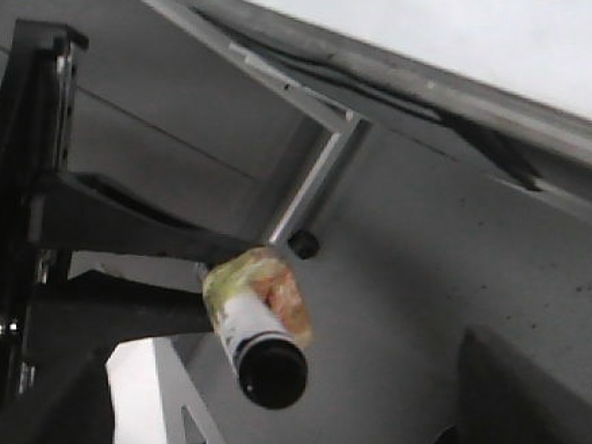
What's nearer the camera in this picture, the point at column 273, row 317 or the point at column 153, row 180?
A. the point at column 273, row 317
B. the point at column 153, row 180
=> A
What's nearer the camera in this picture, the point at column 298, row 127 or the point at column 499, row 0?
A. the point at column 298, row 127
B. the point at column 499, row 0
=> B
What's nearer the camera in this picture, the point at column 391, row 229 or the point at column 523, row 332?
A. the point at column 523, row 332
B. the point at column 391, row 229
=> A
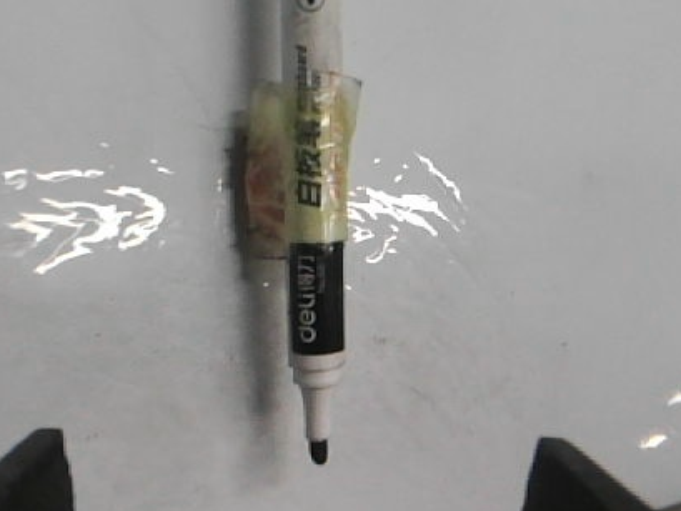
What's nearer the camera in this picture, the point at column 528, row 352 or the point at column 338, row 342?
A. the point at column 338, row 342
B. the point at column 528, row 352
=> A
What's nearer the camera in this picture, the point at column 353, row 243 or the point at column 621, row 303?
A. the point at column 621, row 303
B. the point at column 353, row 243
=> B
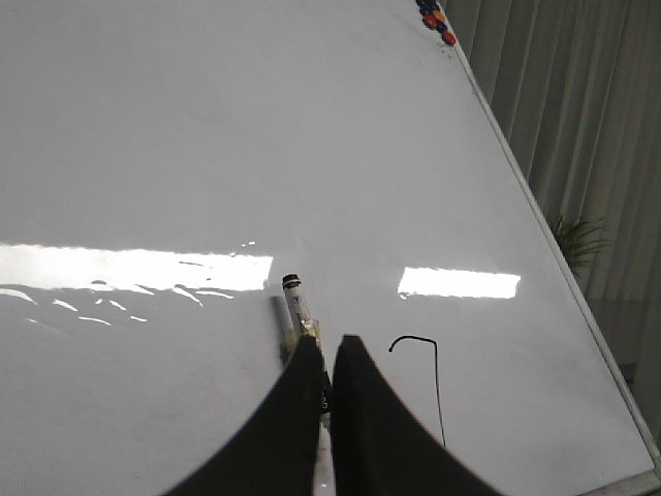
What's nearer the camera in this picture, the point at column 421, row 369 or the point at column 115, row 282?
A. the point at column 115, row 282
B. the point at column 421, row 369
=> A
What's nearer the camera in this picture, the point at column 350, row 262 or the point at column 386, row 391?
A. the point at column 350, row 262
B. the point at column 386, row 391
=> B
